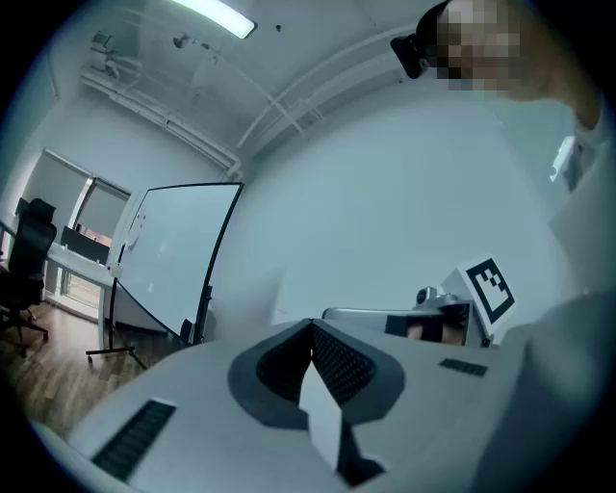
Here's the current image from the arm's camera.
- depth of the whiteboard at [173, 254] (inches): 25
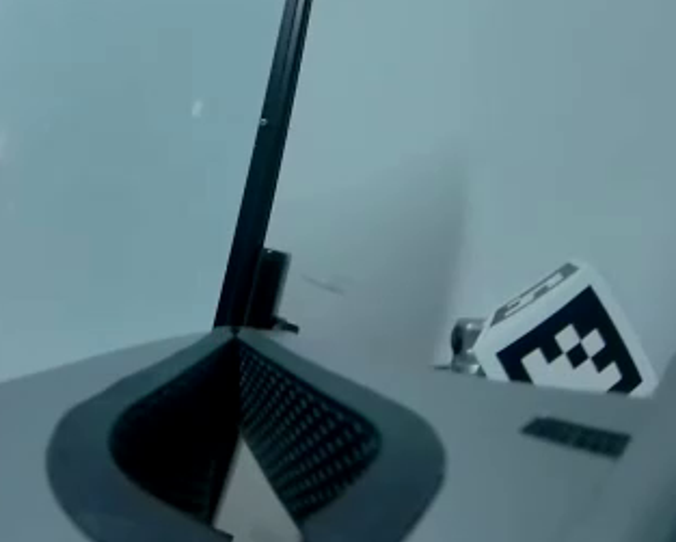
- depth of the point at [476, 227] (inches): 24
